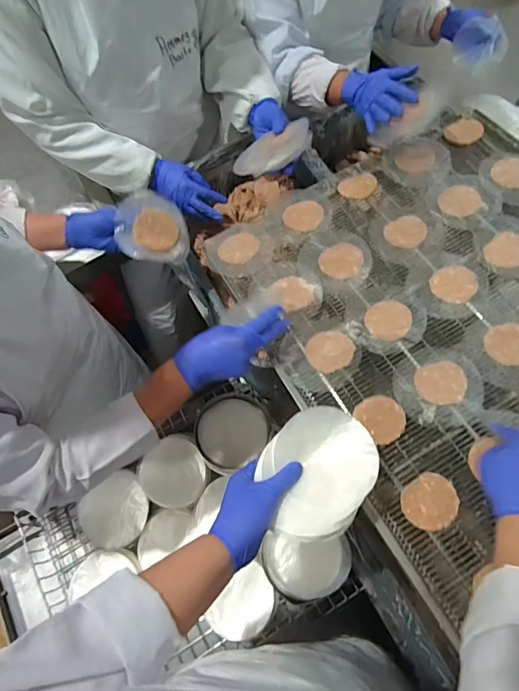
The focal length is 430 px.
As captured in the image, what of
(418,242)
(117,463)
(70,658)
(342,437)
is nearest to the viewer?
(70,658)

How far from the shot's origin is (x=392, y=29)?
42.00 inches

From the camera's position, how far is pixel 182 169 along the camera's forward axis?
88.3 centimetres

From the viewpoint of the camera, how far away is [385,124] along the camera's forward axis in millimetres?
760

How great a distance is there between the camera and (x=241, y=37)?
0.887 metres

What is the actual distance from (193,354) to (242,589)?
46.4 cm

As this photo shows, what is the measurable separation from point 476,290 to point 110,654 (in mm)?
658

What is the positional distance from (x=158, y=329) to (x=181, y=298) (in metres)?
0.105

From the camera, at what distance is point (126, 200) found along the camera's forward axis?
2.508 feet

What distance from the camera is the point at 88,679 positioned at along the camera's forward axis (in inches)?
13.02

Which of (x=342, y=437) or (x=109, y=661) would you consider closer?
(x=109, y=661)

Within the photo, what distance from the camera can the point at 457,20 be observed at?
3.073ft

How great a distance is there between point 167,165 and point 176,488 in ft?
2.119

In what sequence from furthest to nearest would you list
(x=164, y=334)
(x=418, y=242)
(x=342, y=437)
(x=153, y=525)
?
(x=164, y=334), (x=153, y=525), (x=418, y=242), (x=342, y=437)

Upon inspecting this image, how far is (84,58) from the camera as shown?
77.2cm

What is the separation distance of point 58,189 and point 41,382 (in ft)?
2.362

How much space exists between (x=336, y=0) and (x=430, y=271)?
71.8 centimetres

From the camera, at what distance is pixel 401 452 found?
0.599 meters

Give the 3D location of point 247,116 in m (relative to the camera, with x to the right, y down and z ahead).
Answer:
(-0.024, -0.460, 0.871)

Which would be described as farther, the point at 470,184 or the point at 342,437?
the point at 470,184

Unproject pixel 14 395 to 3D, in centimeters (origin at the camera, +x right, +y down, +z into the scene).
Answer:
(-30.4, 6.2, 53.9)

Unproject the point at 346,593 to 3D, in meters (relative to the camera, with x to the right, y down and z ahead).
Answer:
(0.150, 0.430, 0.753)

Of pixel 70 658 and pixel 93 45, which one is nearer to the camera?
pixel 70 658
